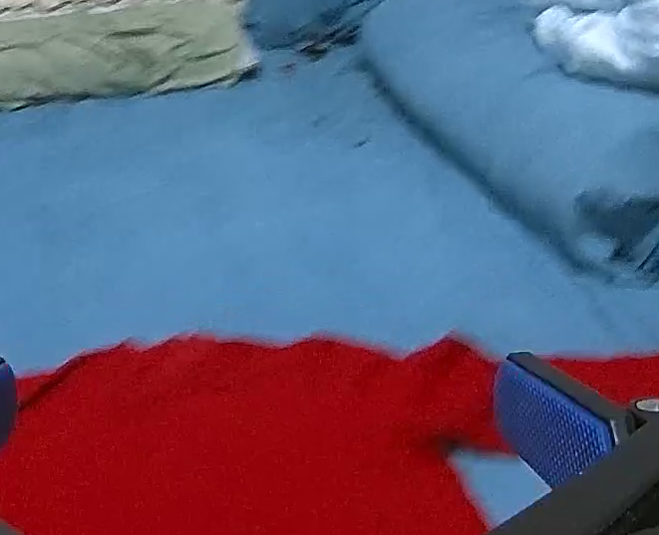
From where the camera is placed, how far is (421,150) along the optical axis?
1.209 meters

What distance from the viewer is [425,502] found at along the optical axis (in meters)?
0.579

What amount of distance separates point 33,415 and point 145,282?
0.252m

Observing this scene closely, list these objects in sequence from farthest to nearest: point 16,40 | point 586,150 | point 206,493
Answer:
point 16,40, point 586,150, point 206,493

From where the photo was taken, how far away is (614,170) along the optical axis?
2.744 feet

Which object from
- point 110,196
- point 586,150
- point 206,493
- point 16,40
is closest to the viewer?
point 206,493

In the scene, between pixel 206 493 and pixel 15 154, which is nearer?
pixel 206 493

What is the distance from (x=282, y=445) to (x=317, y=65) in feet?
3.657

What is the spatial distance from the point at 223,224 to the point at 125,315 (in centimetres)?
23.6

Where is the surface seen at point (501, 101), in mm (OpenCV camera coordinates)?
(242, -225, 1017)

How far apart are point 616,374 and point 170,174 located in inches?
27.04

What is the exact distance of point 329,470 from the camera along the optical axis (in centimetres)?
60.7

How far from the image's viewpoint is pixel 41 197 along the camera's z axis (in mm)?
1007

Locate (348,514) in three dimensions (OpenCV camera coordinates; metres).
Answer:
(0.018, 0.191, 0.565)

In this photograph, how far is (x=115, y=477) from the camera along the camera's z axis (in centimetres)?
57.9

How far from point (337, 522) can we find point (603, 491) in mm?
505

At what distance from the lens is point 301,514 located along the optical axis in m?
0.563

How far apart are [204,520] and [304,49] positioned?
1.334m

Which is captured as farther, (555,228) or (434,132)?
(434,132)

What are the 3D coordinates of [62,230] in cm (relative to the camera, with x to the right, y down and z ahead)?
(-34.5, -4.4, 94.1)

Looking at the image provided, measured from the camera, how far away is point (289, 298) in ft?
2.748

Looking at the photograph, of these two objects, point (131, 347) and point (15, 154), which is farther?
point (15, 154)

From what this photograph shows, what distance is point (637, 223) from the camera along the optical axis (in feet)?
2.728
